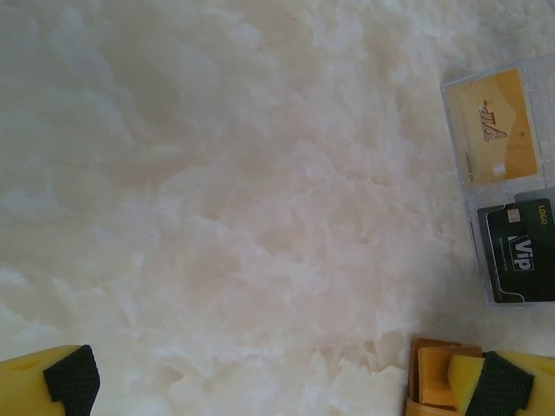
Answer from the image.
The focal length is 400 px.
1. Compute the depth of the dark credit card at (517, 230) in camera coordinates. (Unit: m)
Roughly 0.326 metres from the viewpoint.
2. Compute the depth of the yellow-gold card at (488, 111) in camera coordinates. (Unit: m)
Roughly 0.319 metres from the viewpoint.
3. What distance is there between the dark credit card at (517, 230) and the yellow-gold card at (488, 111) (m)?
Around 0.101 metres, point to point.
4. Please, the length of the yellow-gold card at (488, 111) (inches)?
Somewhere around 3.3 inches.
